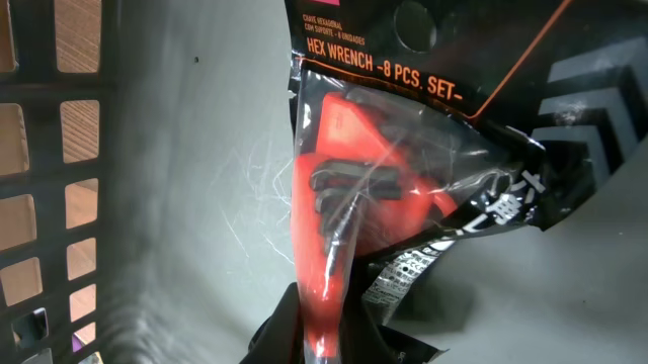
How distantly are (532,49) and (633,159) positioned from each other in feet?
0.120

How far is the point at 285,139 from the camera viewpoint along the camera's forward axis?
4.65 inches

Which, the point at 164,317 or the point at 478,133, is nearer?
the point at 478,133

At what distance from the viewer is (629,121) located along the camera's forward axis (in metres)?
0.077

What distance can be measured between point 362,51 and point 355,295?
0.223ft

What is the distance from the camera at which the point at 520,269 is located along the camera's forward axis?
0.094m

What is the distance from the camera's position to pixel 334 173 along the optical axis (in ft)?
0.322

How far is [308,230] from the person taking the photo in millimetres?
96

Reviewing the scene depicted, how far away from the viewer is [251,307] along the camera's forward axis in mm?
155

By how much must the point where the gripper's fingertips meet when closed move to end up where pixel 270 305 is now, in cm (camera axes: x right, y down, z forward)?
(-2.3, 2.2, 5.3)

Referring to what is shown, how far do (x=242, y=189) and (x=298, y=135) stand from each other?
1.70 inches

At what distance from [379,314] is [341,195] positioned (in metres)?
0.043

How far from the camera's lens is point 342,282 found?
3.48 inches

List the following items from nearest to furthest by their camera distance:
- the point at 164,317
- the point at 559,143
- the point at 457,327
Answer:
the point at 559,143
the point at 457,327
the point at 164,317

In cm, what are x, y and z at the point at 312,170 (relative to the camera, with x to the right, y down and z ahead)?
(-0.4, -0.4, 10.1)

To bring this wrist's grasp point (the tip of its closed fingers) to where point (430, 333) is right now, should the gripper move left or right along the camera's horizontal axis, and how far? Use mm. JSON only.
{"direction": "right", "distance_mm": 38}

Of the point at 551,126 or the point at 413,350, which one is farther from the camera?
the point at 413,350

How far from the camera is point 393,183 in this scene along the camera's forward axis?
9.3cm

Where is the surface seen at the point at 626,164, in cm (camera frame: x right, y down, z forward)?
(7.4, -0.5, 8.0)

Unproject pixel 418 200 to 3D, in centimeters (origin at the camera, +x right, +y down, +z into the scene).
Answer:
(2.6, 0.5, 9.1)

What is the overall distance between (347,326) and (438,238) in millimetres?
38

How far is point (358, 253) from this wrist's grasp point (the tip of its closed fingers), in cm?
1.7

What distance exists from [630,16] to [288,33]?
8.5cm

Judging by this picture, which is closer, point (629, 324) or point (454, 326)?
point (629, 324)

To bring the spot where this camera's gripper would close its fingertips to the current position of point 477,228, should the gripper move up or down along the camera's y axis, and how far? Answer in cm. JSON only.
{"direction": "up", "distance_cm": 2.2}

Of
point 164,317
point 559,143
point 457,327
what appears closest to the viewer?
point 559,143

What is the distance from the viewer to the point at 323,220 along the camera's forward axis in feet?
0.311
